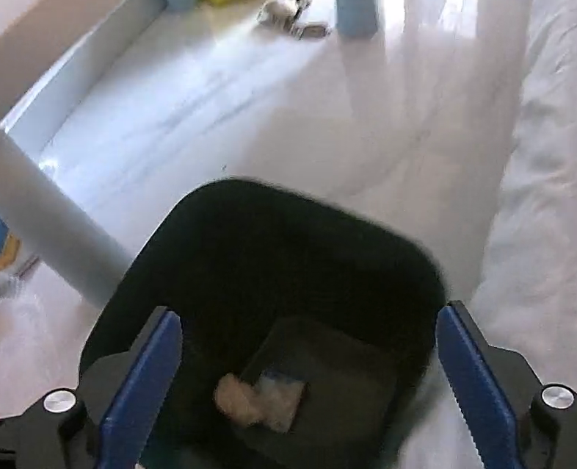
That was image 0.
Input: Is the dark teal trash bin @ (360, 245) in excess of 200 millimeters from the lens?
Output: yes
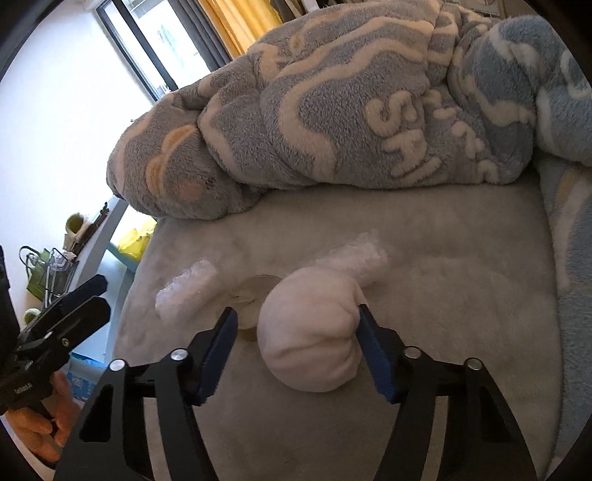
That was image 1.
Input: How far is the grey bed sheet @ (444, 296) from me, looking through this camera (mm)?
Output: approximately 117 millimeters
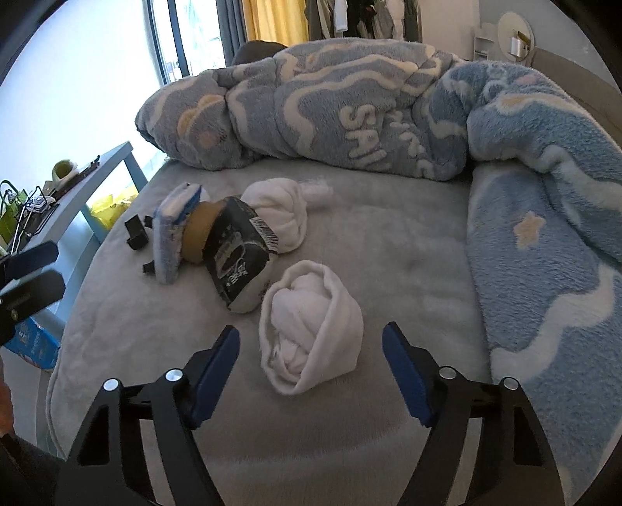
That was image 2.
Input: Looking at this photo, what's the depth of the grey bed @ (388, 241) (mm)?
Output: approximately 197 millimeters
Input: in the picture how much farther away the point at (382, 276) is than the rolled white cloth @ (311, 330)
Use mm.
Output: approximately 60 millimeters
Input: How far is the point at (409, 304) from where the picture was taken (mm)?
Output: approximately 155 millimeters
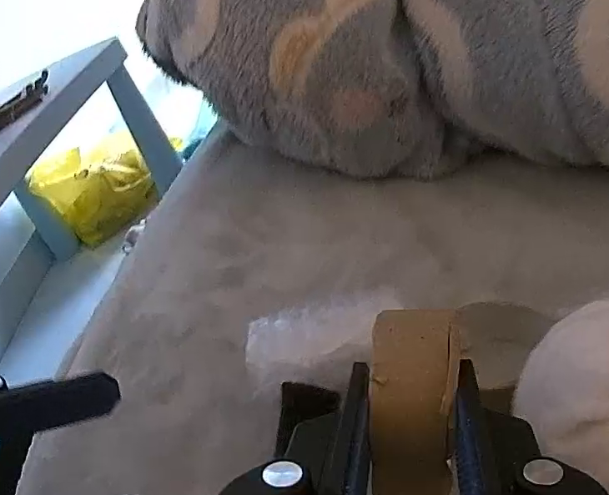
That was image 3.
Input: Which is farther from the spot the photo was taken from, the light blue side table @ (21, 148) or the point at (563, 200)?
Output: the light blue side table @ (21, 148)
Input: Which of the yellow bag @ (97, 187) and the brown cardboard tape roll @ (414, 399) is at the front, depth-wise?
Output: the brown cardboard tape roll
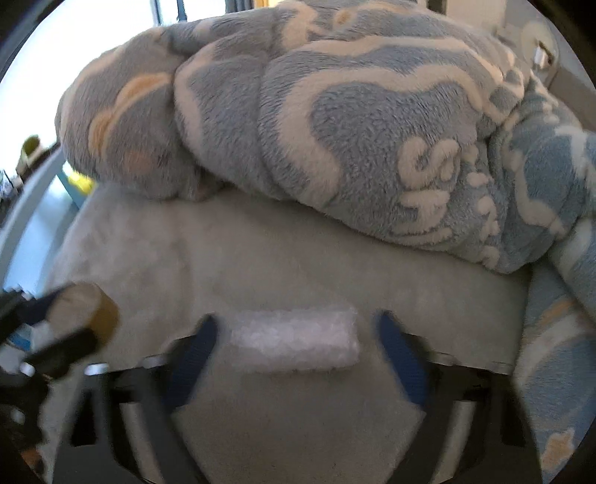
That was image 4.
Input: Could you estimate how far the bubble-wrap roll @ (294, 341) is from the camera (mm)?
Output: approximately 105 millimeters
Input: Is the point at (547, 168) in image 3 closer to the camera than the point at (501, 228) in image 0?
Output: yes
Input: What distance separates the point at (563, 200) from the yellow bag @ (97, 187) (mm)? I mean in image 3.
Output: approximately 1138 millimeters
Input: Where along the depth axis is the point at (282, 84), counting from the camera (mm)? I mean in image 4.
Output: approximately 107 millimeters
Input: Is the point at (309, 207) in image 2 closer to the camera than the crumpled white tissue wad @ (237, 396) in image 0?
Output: yes
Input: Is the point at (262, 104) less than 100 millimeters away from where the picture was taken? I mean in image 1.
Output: no
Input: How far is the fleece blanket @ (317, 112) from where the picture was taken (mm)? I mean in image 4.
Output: approximately 104 millimeters
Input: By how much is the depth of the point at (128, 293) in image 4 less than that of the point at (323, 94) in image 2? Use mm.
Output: 110 millimeters
